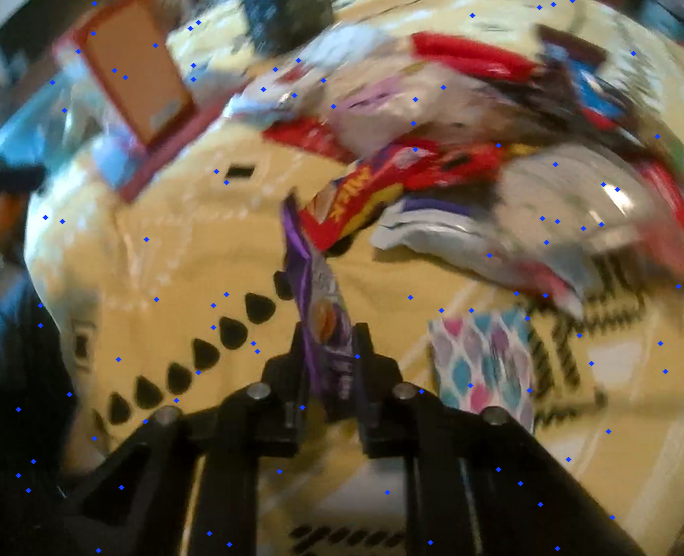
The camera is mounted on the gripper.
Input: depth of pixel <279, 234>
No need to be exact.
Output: 17 centimetres
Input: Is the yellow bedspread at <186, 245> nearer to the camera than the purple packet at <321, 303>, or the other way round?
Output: The purple packet
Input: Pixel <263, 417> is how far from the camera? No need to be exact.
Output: 7 centimetres
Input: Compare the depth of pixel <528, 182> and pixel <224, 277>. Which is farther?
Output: Pixel <224, 277>
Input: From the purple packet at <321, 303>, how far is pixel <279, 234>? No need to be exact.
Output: 8 centimetres
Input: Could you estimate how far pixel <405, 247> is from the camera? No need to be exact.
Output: 15 centimetres
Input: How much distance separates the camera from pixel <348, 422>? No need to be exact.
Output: 11 centimetres
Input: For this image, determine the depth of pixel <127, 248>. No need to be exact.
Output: 18 centimetres
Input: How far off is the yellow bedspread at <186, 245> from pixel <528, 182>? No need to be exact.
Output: 20 centimetres
